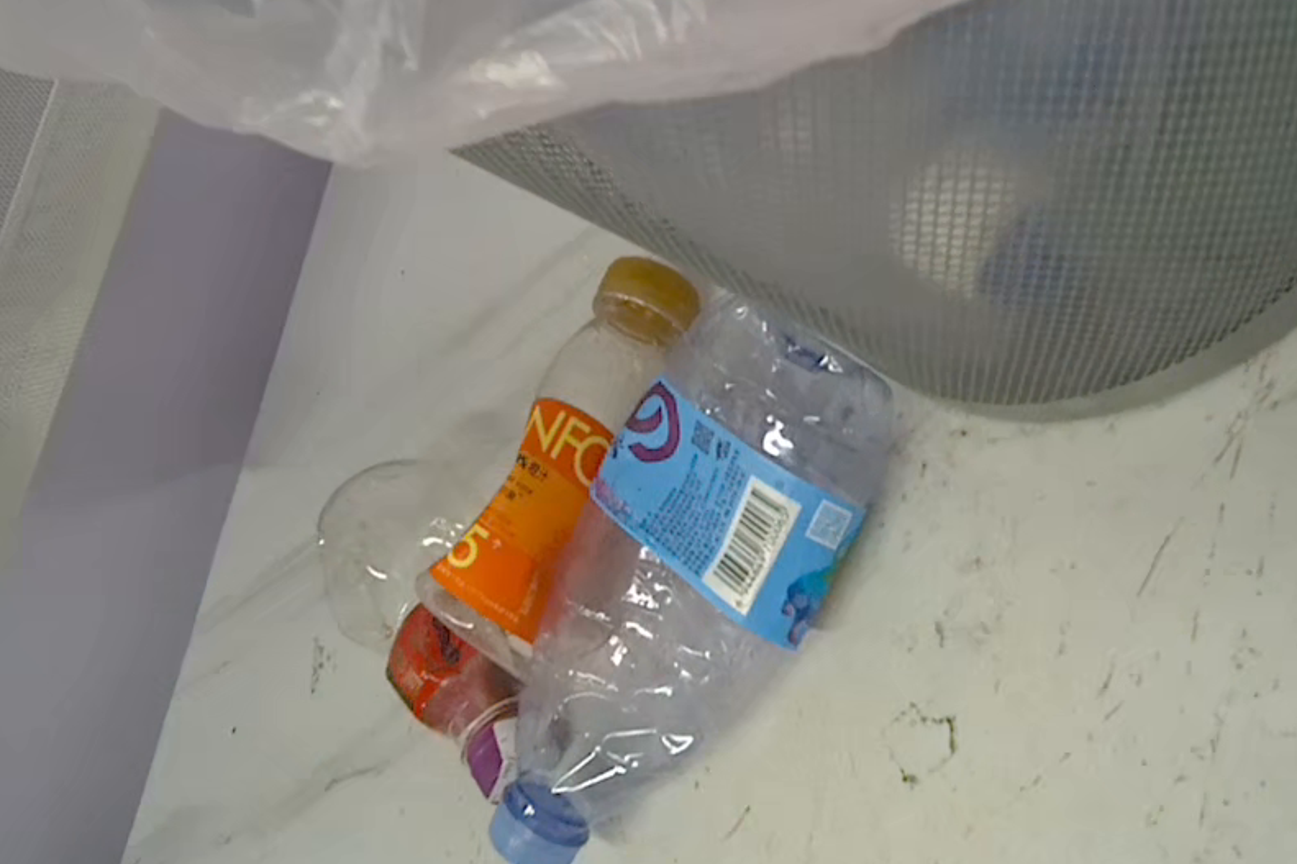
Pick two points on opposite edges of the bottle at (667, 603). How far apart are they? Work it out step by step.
Real size ≈ 8.1 cm
Opposite edges: (568, 552), (782, 663)
Size in pixels = sqrt((782 - 568)^2 + (663 - 552)^2) = 241 px
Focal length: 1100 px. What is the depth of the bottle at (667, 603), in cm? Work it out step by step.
Depth = focal length * real size / size in pixels = 1100 * 8.1 / 241 = 37.0 cm
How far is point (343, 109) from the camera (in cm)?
15.4
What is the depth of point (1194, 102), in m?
0.215
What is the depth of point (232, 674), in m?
0.645
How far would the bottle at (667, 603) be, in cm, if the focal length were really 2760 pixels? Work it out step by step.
Depth = focal length * real size / size in pixels = 2760 * 8.1 / 241 = 92.8 cm
